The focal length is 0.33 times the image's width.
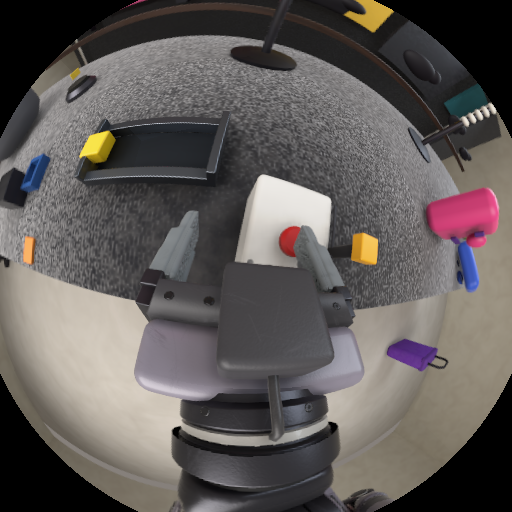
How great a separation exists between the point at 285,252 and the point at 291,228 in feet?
0.09

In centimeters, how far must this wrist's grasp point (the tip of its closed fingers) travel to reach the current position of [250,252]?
3.5

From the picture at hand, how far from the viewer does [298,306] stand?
0.154 ft

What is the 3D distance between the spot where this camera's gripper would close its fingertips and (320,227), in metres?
0.10

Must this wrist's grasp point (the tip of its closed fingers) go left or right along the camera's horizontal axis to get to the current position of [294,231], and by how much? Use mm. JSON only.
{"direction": "right", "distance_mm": 49}

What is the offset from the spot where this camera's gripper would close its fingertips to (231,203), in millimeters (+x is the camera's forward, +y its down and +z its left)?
(117, -64, 35)

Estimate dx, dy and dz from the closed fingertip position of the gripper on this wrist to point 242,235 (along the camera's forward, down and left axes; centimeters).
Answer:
(7.1, -0.3, 1.2)

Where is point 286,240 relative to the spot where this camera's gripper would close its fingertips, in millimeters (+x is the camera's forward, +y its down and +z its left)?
(26, 7, -39)

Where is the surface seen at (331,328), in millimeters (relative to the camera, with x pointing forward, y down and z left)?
(68, 33, -35)

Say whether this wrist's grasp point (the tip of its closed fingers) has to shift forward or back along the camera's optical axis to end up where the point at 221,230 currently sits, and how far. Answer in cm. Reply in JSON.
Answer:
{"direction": "forward", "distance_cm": 11.1}

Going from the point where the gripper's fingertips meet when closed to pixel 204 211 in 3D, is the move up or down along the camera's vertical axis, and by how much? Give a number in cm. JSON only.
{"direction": "up", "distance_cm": 4.9}

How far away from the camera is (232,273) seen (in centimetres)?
5.2

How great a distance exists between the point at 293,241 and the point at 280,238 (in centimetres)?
1.5

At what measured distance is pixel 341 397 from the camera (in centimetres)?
120.9

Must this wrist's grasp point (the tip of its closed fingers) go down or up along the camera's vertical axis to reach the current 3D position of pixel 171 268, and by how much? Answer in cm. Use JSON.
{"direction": "down", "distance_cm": 3.1}

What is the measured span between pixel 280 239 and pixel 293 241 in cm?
1.5

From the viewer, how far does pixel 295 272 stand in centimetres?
5.7

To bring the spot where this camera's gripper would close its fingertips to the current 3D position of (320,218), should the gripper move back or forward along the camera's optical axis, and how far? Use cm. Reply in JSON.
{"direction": "forward", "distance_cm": 5.0}

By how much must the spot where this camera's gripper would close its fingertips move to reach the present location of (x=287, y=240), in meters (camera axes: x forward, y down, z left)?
(0.026, 0.007, -0.041)

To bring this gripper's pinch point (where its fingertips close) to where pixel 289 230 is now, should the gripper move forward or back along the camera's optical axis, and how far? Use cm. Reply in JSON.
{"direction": "forward", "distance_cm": 2.8}
